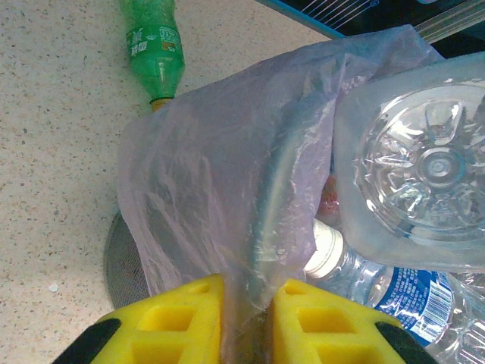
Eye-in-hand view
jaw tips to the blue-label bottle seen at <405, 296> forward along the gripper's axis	41 mm
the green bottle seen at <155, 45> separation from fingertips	299 mm
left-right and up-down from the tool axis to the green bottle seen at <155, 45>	left by 99 mm; up by 60 mm
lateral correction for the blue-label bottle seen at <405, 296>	right
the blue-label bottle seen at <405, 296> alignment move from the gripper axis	right by 82 mm; down by 48 mm
